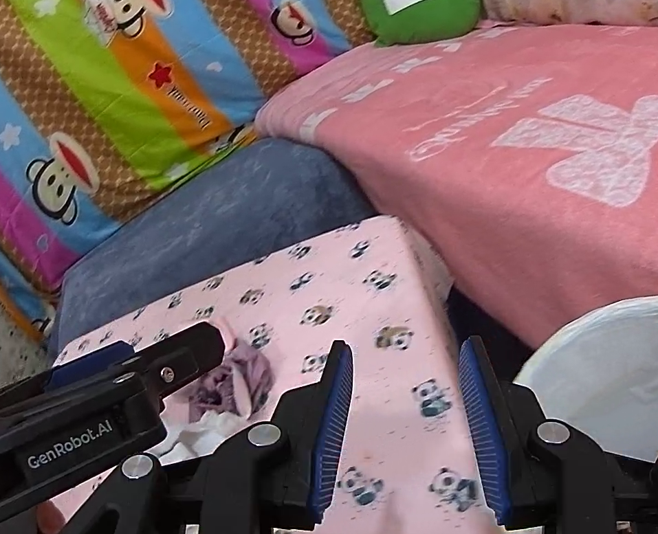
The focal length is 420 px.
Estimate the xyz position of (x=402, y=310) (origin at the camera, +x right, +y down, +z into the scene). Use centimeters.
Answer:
(7.0, 4.2, 40.5)

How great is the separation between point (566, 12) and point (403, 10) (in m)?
0.457

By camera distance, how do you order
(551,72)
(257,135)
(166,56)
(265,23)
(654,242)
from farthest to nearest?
(257,135) > (265,23) > (166,56) > (551,72) > (654,242)

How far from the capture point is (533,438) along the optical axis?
7.2cm

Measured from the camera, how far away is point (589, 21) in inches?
29.83

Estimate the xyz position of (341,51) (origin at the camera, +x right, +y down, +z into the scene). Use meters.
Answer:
(0.017, -0.629, 1.144)

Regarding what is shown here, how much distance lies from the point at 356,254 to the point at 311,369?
167 millimetres

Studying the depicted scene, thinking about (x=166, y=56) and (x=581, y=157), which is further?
(x=166, y=56)

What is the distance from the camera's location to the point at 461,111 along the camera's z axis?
1.981ft

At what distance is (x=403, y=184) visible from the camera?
1.951ft

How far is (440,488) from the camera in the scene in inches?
10.03

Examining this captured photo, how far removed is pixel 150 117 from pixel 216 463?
3.489ft

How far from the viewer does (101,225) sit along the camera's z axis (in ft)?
3.295

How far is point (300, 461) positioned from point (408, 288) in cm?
36.1

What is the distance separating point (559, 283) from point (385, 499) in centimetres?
27.2

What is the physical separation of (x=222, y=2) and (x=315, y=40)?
299 mm

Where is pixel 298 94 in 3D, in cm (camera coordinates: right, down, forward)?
(-8.9, -44.1, 103.9)

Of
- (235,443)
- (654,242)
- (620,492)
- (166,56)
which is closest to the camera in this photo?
(620,492)

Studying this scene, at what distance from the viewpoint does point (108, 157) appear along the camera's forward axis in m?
0.944

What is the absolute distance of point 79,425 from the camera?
91 millimetres

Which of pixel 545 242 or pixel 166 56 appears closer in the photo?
pixel 545 242

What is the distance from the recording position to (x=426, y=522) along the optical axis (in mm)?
240

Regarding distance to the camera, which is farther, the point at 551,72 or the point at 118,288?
the point at 118,288
